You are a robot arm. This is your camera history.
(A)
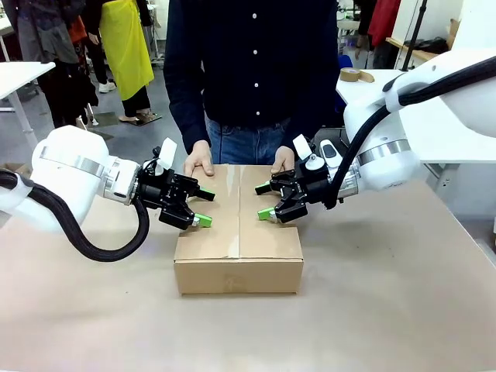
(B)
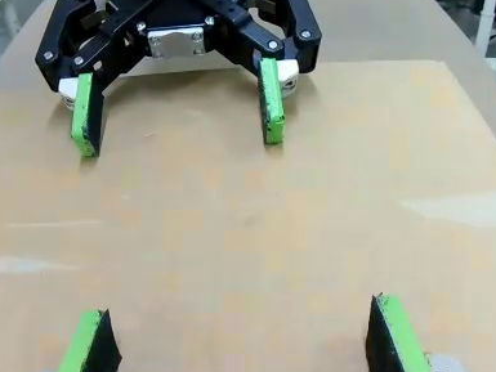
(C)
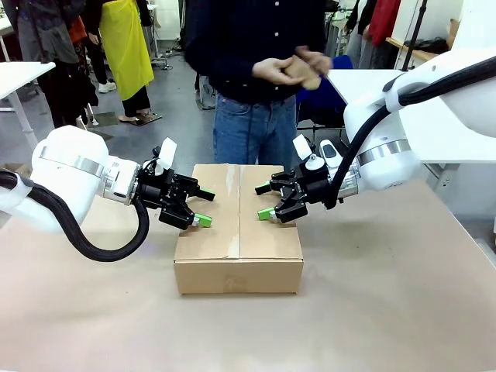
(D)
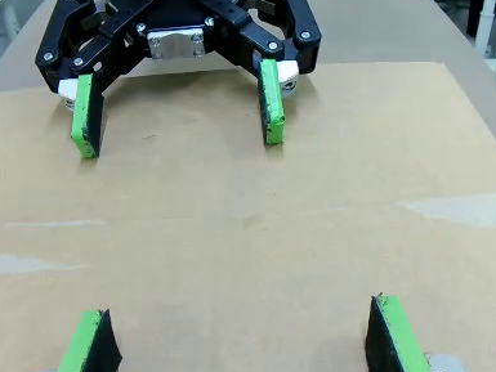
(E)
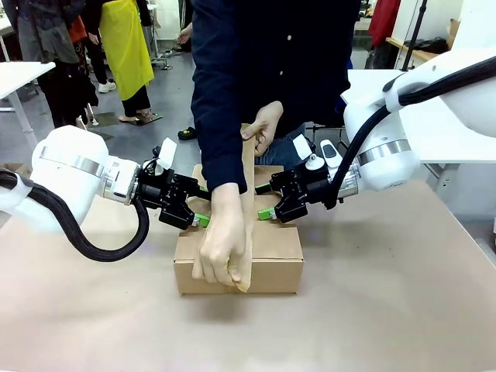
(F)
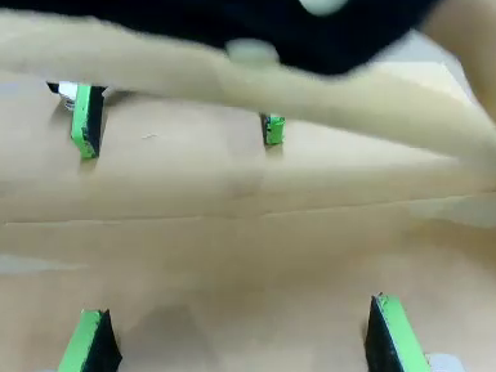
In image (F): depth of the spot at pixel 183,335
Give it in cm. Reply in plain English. It's 15.9 centimetres away.
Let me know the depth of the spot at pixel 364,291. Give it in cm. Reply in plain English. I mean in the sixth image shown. About 16.9 centimetres.
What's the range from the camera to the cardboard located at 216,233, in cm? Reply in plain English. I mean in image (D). Maybe 18.9 centimetres.
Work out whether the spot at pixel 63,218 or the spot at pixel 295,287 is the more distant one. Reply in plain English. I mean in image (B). Probably the spot at pixel 63,218.
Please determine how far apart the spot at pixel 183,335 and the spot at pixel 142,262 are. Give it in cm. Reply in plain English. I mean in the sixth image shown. Best guess: 3.7 centimetres.
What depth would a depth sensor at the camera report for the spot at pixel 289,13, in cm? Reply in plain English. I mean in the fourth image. That's 24.0 centimetres.
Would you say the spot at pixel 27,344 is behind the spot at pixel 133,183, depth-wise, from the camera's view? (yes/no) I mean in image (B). No.
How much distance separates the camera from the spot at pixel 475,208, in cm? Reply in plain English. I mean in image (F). 19.5 centimetres or so.
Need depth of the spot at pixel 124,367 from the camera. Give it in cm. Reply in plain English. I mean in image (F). About 14.9 centimetres from the camera.
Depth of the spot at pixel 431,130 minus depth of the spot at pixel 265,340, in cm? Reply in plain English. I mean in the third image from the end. 8.1 centimetres.
